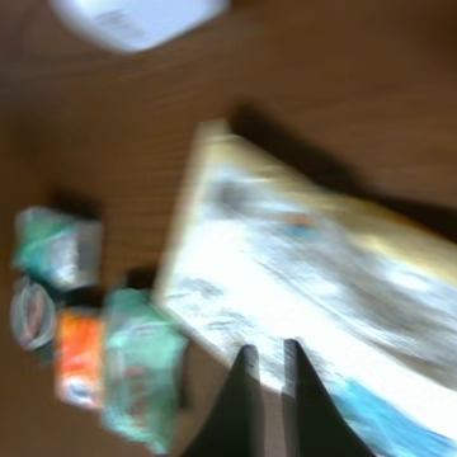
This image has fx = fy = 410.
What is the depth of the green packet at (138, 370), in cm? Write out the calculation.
Actual span ≈ 5.2 cm
Endpoints: (104, 369), (180, 373)
Span in the image = √((180 - 104)² + (373 - 369)²) = 76 px
Distance = focal length × actual span / span in the image = 410 × 5.2 / 76 = 28.1 cm
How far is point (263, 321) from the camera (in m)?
0.22
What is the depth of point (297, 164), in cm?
24.7
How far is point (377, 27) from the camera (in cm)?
21.9
